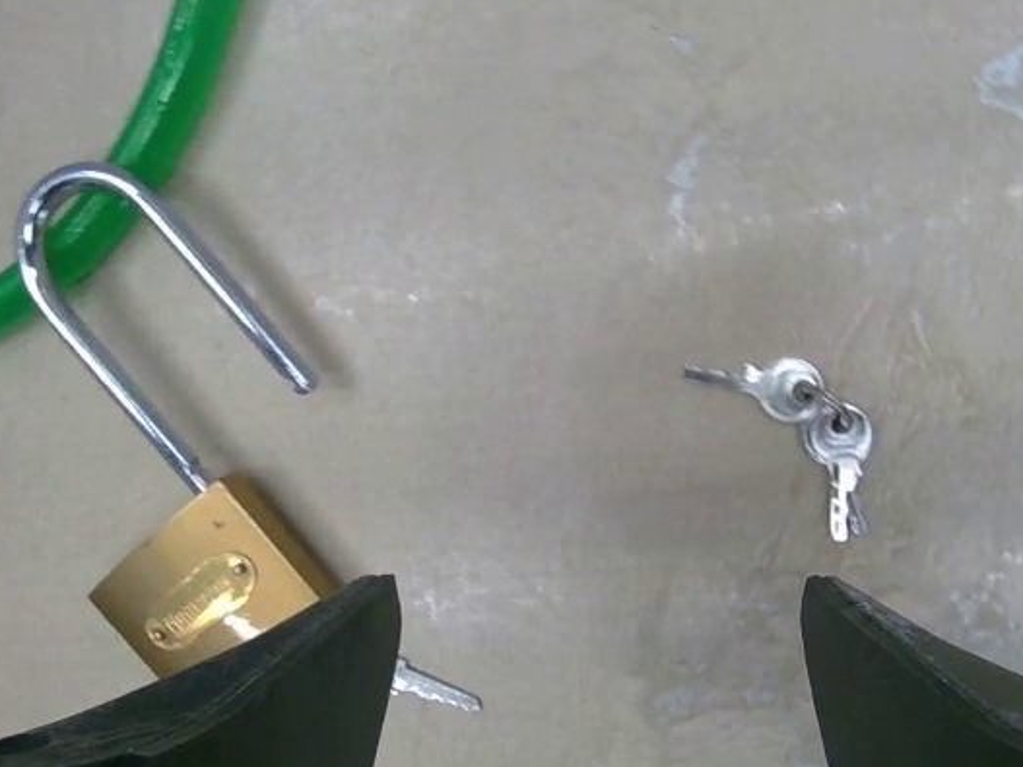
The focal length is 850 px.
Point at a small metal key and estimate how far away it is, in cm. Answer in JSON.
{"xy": [835, 432], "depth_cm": 19.7}
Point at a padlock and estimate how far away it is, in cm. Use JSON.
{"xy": [224, 573], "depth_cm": 21.6}
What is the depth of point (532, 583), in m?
0.218
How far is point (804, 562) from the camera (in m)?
0.205
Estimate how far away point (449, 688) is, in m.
0.228
